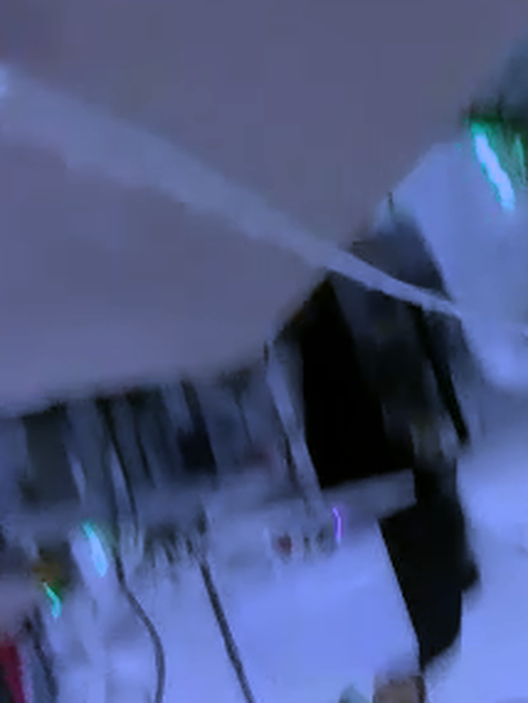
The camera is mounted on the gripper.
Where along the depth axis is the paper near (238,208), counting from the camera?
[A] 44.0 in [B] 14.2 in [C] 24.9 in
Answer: [C]
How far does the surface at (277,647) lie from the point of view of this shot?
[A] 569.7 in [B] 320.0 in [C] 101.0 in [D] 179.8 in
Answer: [C]
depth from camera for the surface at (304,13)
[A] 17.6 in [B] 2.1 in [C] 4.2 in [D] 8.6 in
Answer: [A]
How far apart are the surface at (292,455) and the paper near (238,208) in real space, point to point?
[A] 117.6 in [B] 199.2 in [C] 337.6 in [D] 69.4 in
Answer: [D]
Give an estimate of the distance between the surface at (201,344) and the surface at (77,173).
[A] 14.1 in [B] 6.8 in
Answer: [A]
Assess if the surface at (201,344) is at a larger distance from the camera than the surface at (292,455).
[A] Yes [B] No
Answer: [B]
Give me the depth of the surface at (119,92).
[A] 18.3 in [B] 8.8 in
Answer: [A]
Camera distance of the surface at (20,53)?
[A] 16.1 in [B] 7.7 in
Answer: [A]
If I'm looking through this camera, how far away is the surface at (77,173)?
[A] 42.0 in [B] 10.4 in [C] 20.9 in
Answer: [C]
